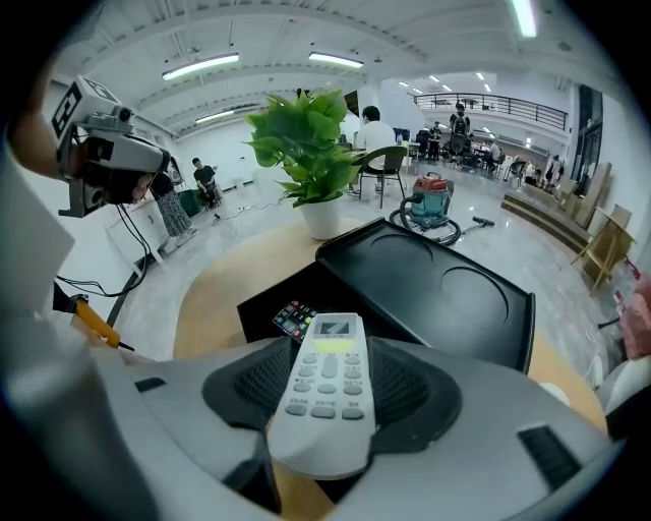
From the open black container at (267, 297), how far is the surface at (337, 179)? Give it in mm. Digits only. 244
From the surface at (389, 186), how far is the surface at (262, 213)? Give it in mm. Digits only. 2131
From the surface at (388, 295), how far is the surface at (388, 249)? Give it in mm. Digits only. 77
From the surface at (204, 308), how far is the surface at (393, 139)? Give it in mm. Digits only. 1840
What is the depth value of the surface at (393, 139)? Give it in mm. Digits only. 1207
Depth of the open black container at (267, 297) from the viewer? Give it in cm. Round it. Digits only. 18
